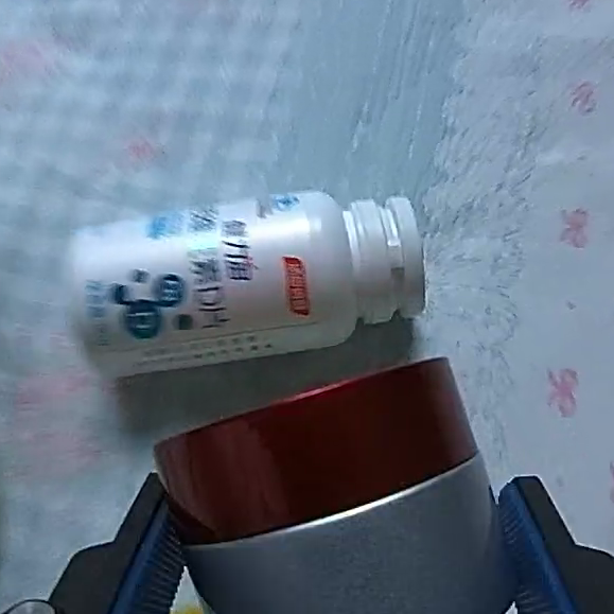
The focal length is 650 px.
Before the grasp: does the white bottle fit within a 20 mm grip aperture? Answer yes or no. No.
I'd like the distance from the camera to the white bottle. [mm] Approximately 180 mm.
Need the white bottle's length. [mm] Approximately 101 mm.
